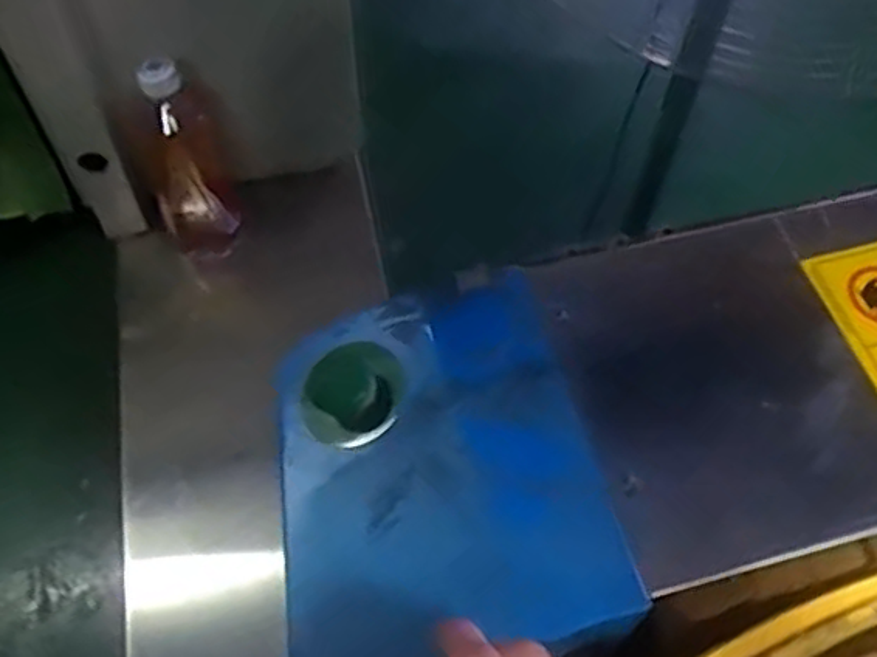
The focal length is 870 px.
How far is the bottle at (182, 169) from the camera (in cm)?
75.5
